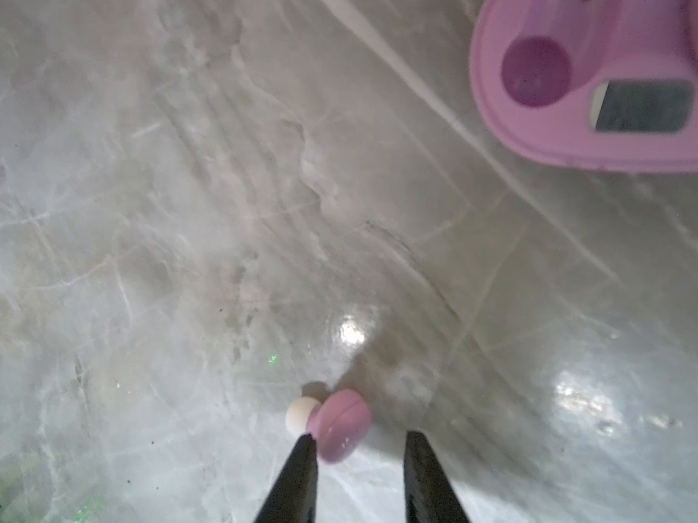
What's the depth of the spot at pixel (432, 205) in this frame? No need to be exact.
about 94 mm
Estimate the camera's range to the tabletop @ (125, 213). No need to be exact.
about 128 mm
how far away is the case @ (561, 140) from the camera in this shot
No need to be exact.
about 68 mm
The earbud @ (340, 426) is less than 200 mm from camera, true? True or false?
true
Is the spot at pixel (33, 338) nearer the camera than the spot at pixel (657, 302) is? True or false?
false
